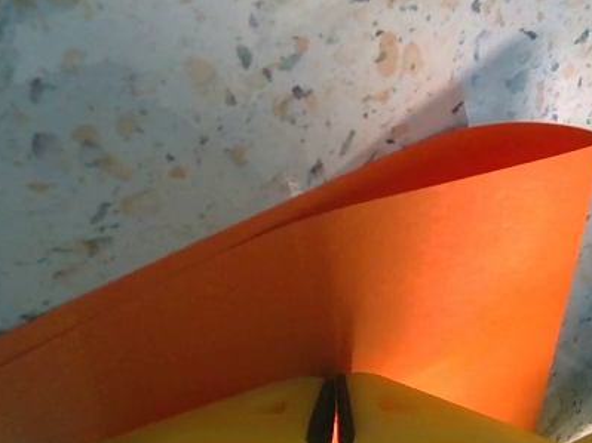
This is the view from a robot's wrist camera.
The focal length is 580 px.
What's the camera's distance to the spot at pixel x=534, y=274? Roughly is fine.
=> roughly 10 cm
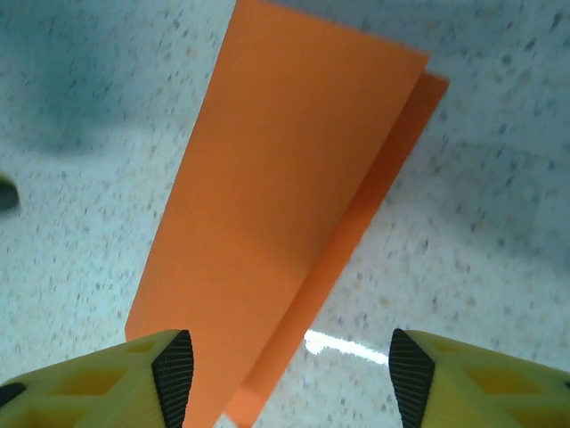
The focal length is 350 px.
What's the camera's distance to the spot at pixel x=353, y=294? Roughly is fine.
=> roughly 15 cm
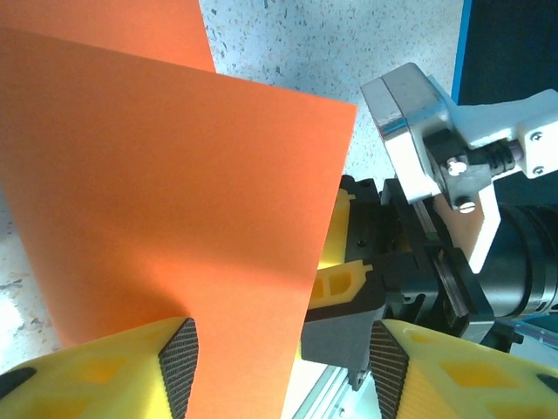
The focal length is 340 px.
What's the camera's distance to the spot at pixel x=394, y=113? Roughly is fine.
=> roughly 12 cm
